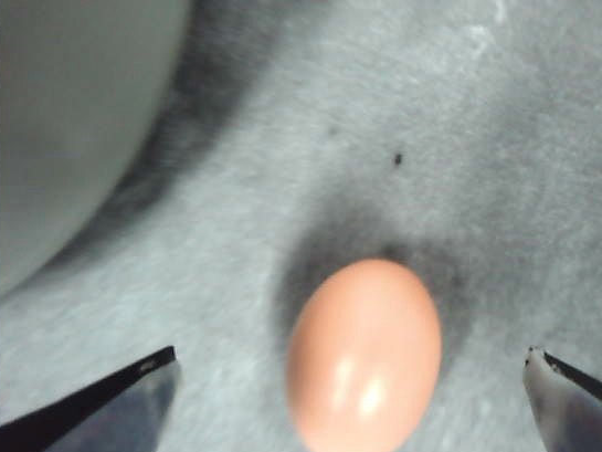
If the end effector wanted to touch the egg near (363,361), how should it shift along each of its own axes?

Right by 0.003 meters; down by 0.000 meters; back by 0.000 meters.

